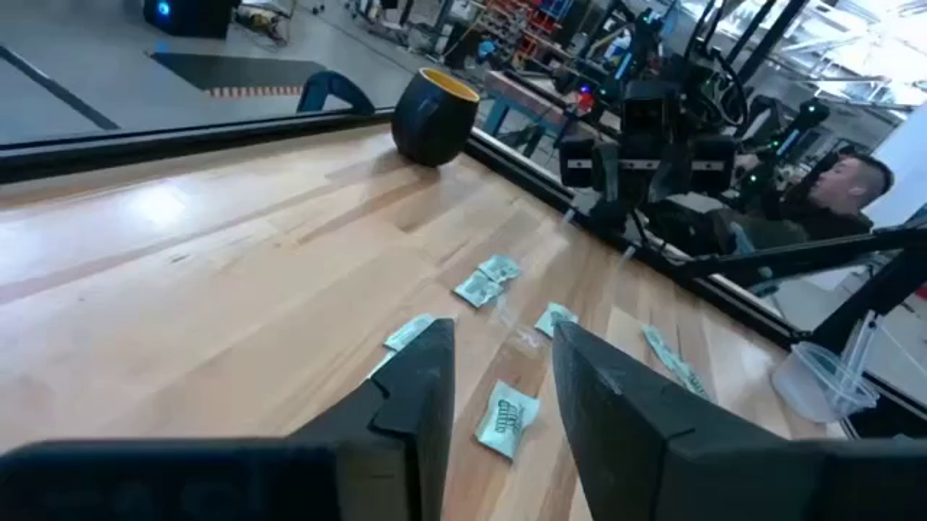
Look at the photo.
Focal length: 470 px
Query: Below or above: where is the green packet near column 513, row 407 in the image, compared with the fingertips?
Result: below
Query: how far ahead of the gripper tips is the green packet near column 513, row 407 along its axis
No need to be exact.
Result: 18 centimetres
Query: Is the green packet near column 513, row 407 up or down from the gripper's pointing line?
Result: down
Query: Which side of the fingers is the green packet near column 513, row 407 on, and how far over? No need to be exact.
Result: right by 2 centimetres
